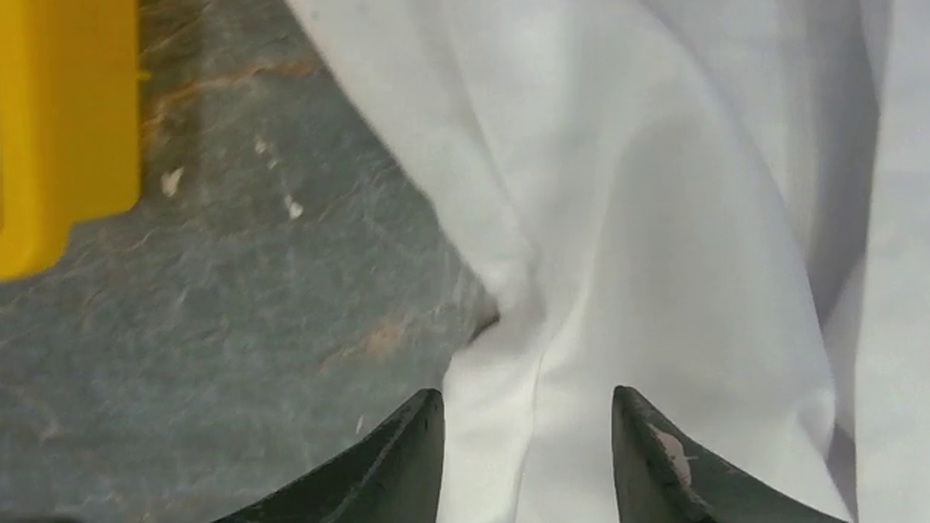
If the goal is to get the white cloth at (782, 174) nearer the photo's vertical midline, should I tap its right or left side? right
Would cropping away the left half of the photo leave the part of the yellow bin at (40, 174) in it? no
